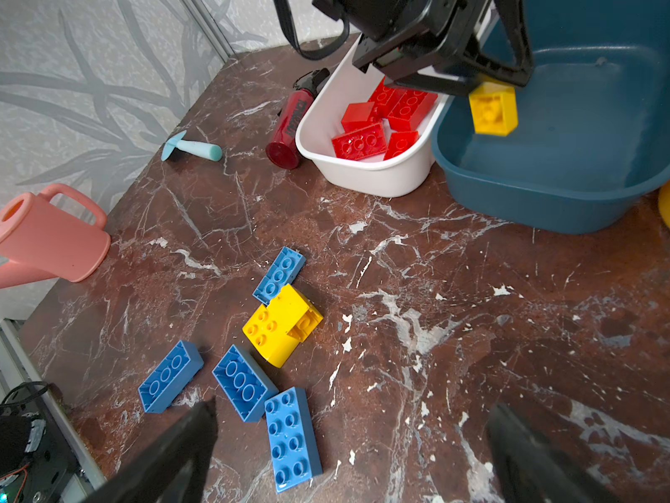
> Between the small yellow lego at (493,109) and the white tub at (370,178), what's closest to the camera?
The small yellow lego
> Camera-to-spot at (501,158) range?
28.2 cm
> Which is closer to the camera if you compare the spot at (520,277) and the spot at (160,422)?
The spot at (520,277)
